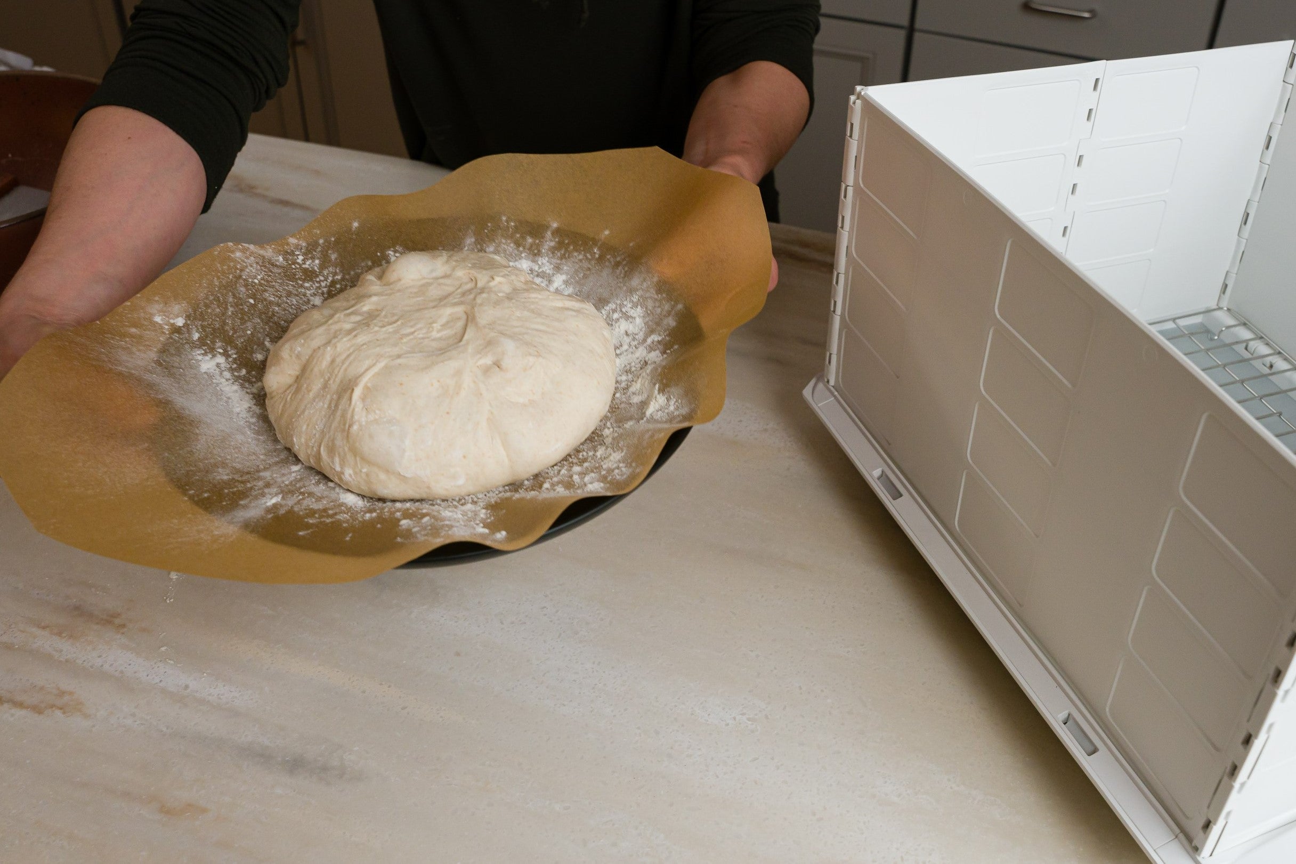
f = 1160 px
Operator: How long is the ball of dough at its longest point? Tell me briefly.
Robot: The longest visible dimension of the ball of dough is 8.5 in.
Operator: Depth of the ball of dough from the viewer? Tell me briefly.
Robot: The distance between the lens and the ball of dough is 27.8 in.
